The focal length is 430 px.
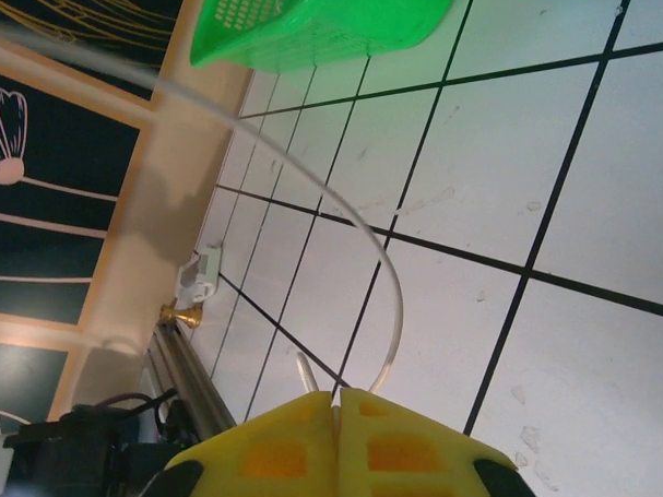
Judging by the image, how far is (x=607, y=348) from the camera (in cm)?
15.8

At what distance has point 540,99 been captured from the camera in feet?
0.694

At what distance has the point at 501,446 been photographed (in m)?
0.180

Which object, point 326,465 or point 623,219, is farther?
point 623,219

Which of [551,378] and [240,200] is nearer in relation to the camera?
[551,378]

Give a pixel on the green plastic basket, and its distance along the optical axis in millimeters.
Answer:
[315,22], 263 millimeters

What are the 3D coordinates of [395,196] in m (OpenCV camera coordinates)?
(0.042, -0.034, 0.282)

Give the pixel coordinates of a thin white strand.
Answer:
(394,284)

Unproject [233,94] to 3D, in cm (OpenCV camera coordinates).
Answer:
(-15.5, -24.2, 67.9)

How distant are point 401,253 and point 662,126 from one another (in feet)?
0.454

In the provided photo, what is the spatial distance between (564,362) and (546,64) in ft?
0.468

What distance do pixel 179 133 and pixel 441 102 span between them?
0.494m

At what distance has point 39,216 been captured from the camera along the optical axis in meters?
0.585

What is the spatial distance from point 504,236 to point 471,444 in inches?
6.19

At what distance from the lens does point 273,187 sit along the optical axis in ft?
1.469

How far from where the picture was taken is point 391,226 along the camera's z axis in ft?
0.911

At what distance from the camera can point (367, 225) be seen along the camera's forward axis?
0.962 feet

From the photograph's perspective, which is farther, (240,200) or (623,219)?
(240,200)

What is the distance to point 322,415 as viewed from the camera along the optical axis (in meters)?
0.078
